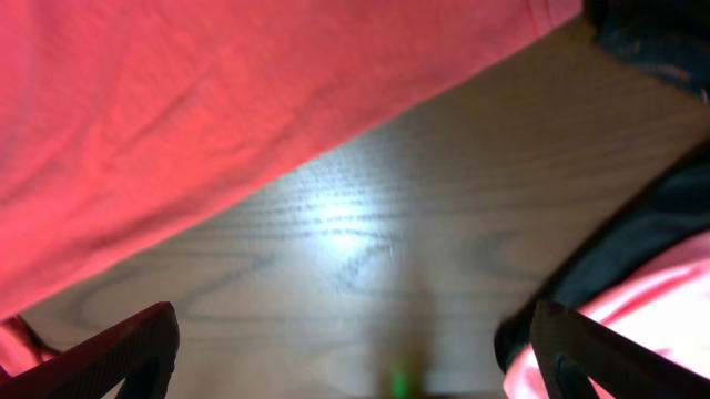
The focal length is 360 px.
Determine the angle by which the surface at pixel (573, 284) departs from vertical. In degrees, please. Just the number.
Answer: 67
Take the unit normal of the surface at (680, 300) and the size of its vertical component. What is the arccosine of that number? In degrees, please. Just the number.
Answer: 4
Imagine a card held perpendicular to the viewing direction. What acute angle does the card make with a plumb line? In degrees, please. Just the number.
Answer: 61
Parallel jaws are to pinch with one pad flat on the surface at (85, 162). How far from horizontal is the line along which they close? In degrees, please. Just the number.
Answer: 90
